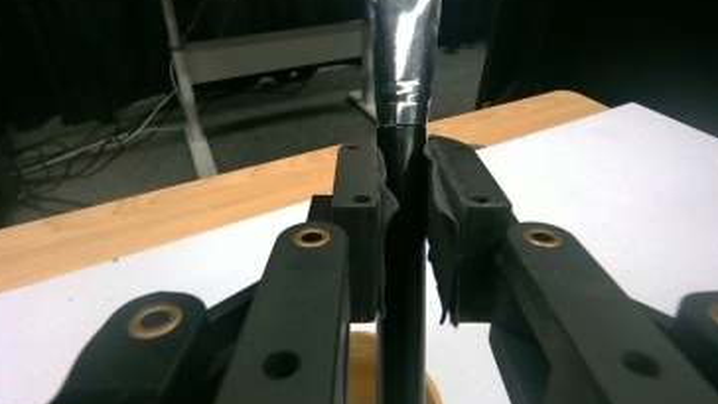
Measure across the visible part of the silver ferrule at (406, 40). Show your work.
Physical size: about 1.3 cm
Endpoints: (373, 40), (436, 40)
Size in pixels = 436 - 373 = 63 px
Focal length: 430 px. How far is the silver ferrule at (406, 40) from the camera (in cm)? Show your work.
Depth = focal length * physical size / size in pixels = 430 * 1.3 / 63 = 8.9 cm
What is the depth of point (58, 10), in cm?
150.5
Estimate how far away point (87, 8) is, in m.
1.55
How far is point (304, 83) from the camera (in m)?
2.19
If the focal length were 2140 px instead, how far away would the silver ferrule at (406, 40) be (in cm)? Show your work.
Depth = focal length * physical size / size in pixels = 2140 * 1.3 / 63 = 44.2 cm
